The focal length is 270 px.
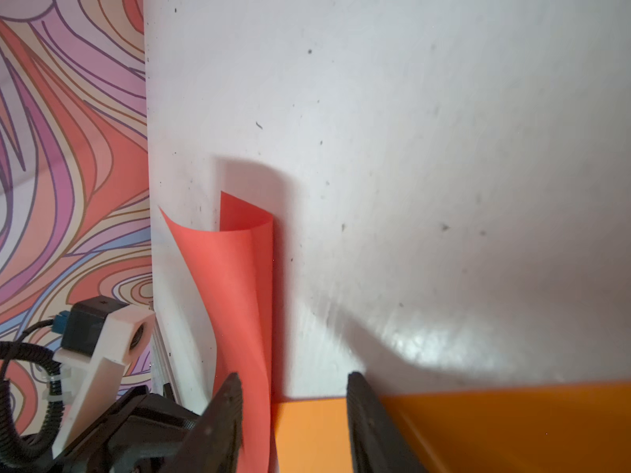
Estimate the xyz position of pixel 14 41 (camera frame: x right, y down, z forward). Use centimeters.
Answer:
(-43.2, -26.2, 35.0)

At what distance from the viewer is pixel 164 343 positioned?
1.493 feet

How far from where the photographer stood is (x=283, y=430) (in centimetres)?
14.6

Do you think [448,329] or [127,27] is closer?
[448,329]

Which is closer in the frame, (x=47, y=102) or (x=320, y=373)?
(x=320, y=373)

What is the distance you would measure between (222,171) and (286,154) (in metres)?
0.081

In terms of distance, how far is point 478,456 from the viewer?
0.070 m

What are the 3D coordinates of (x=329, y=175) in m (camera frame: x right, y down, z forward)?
(0.005, -0.022, 0.101)

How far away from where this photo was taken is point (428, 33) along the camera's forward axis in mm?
70

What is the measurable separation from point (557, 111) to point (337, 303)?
3.13 inches

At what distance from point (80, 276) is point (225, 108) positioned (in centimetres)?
53.9

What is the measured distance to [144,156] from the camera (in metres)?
0.492

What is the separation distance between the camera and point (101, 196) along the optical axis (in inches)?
18.58

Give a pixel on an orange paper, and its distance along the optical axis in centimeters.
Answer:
[504, 425], 6.5 centimeters

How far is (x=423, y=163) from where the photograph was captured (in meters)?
0.074

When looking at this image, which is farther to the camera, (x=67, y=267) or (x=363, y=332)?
(x=67, y=267)

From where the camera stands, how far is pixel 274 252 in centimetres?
13.8

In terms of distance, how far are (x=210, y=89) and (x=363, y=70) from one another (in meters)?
0.148
